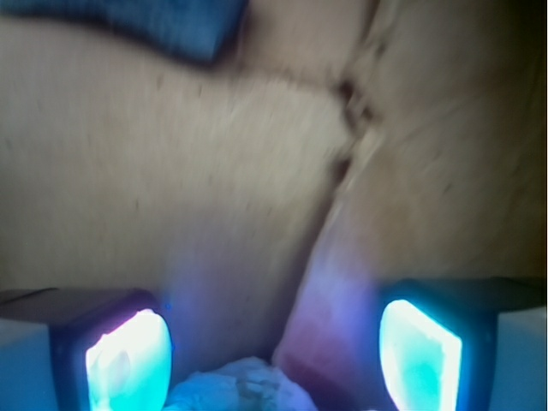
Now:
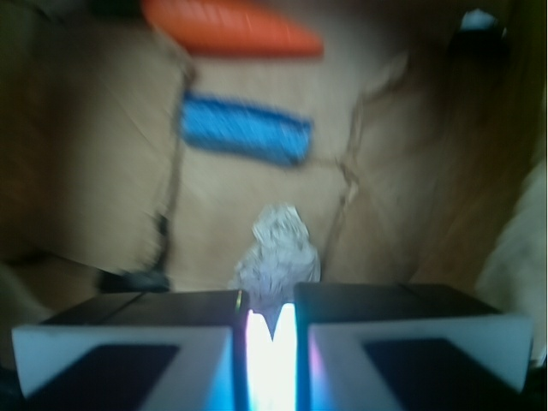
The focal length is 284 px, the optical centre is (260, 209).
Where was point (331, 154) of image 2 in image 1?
[318, 60]
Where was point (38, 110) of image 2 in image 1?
out of view
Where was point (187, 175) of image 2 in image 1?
out of view
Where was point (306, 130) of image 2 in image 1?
out of view
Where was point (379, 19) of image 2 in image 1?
out of view
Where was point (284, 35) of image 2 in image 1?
out of view
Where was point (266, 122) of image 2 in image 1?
out of view
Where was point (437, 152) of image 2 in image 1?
[524, 97]
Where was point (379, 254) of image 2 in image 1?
hidden
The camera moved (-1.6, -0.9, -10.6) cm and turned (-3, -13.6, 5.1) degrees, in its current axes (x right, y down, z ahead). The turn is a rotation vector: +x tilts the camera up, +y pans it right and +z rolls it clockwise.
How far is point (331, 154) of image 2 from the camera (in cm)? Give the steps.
Same point in image 1: (318, 60)
Lens distortion: small
Corrected for the turn = (318, 60) rotated by (3, 13.6, -5.1) degrees = (380, 20)
Parallax in y = 20 - 154 = -134 px
Pixels from centre = 20 - 209 = -189 px
Depth = (focal length * move down - pixels from centre * move ahead) / parallax = (284 * (-0.9) - (-189) * (-10.6)) / (-134) = (-255.6 - 2003.4) / (-134) = -2259 / (-134) = 16.9 cm
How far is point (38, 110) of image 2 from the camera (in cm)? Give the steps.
Same point in image 1: out of view, so can't triangulate
Depth ≈ 16.8 cm
